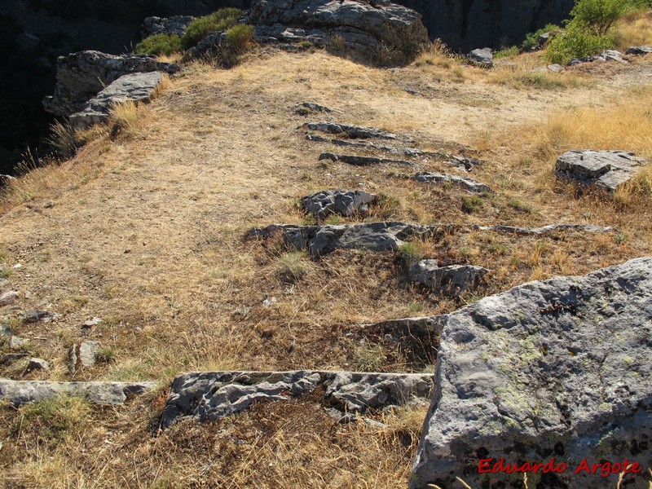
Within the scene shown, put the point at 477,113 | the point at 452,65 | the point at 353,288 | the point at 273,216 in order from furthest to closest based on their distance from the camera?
the point at 452,65 > the point at 477,113 > the point at 273,216 > the point at 353,288

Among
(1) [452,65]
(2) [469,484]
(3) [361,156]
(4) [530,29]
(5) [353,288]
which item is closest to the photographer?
(2) [469,484]

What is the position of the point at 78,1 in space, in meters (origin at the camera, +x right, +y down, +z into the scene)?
(-26.22, -25.79, 51.56)

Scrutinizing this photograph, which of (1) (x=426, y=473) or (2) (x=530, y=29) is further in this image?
(2) (x=530, y=29)

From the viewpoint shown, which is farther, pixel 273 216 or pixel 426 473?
pixel 273 216

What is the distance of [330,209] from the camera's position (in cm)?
771

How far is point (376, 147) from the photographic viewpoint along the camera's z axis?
10.3 metres

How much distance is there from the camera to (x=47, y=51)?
4647cm

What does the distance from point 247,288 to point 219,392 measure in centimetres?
215

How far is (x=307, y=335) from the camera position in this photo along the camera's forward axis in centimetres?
537

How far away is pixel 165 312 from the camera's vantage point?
19.9 feet

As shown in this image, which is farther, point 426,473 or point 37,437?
point 37,437

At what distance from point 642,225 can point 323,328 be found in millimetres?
4688

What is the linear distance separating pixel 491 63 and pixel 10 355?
18.9 m

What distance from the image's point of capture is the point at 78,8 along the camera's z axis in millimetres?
51219

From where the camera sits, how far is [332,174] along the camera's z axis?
936cm

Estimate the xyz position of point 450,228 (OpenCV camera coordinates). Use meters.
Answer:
(1.72, -0.22, 6.73)

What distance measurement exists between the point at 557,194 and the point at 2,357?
823 centimetres

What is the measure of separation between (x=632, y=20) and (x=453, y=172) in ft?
73.7

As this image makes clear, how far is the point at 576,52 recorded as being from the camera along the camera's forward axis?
1995 centimetres

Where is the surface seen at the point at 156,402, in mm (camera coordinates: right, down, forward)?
(-1580, 1466, 4523)

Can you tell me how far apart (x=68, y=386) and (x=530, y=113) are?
1247 centimetres

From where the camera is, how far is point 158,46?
66.4 feet
